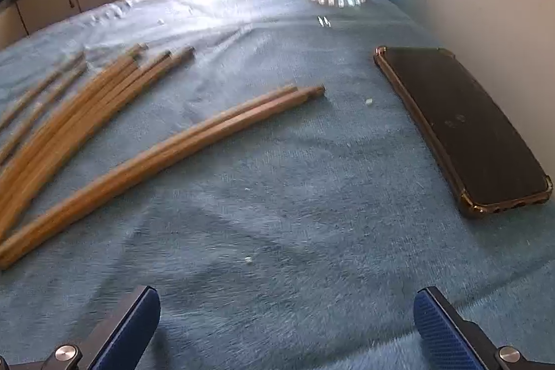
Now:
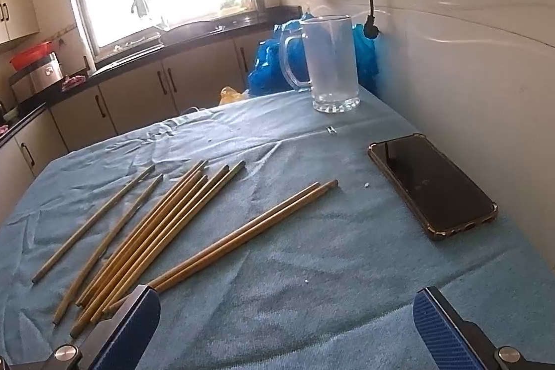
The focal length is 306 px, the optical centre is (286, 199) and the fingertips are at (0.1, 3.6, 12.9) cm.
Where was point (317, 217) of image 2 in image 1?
[286, 139]
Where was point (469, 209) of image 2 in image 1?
[518, 180]
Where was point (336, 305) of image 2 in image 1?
[295, 316]
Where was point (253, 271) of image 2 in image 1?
[164, 227]
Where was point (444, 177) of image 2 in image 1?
[486, 120]
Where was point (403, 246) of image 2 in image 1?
[420, 217]
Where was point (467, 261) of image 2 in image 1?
[510, 263]
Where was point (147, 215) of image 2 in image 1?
[49, 118]
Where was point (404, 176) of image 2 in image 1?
[427, 103]
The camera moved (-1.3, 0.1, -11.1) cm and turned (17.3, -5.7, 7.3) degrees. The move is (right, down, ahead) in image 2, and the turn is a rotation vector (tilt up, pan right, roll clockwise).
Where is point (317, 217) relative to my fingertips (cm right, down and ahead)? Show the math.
Match in image 1: (286, 139)
Lens distortion: small
Without the rotation = (286, 139) rotated by (-17.3, 5.7, -7.3) degrees = (315, 231)
Disparity in y = 231 - 217 = 14 px
Pixels from centre = 231 - 199 = 32 px
Depth = (focal length * move down - pixels from centre * move ahead) / disparity = (306 * 0.1 - 32 * (-11.1)) / 14 = (30.6 - (-355.2)) / 14 = 385.8 / 14 = 27.6 cm
Right of the camera = (x - centre x) * depth / focal length = (317 - 286) * 27.6 / 306 = 2.8 cm
Down from the camera = (y - centre y) * depth / focal length = (217 - 199) * 27.6 / 306 = 1.6 cm
From the fingertips = (right, down, depth) - fingertips = (2.8, 1.6, 27.6) - (0.1, 3.6, 12.9) = (2.7, -2.0, 14.7) cm
Between the fingers? no
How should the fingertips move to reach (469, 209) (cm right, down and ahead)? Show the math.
Match in image 1: (518, 180)
Lens distortion: too large to triangulate
Estimated depth: about 24.0 cm
Right of the camera: about 16.4 cm
Down from the camera: about 0.9 cm
From the fingertips = (right, down, depth) - fingertips = (16.4, 0.9, 24.0) - (0.1, 3.6, 12.9) = (16.3, -2.7, 11.1) cm
Between the fingers? no
